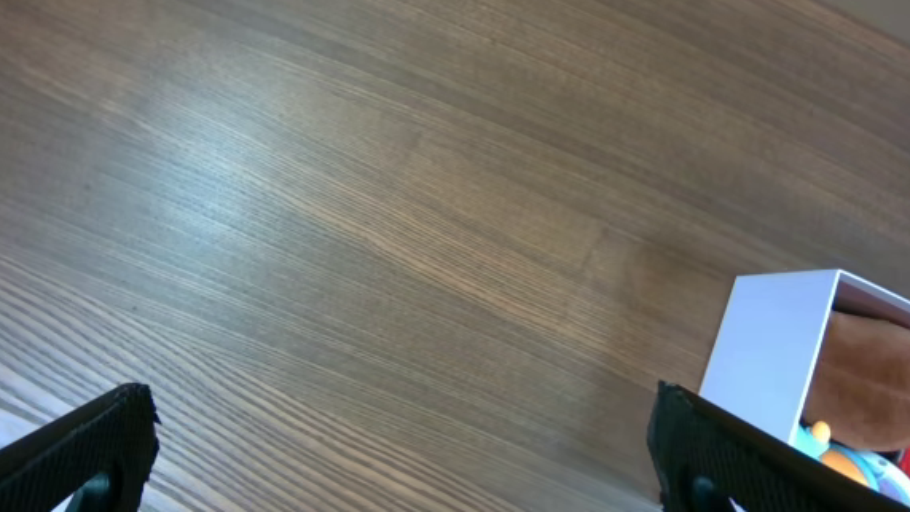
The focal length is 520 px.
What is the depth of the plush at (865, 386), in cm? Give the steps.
Real size ≈ 8.8 cm
Edge pixels: (855, 447), (877, 319)
Apparent size = √((877 − 855)² + (447 − 319)²) = 130 px
Depth = focal length × real size / apparent size = 520 × 8.8 / 130 = 35.2 cm
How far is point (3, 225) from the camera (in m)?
0.375
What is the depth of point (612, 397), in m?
0.394
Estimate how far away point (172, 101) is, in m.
0.401
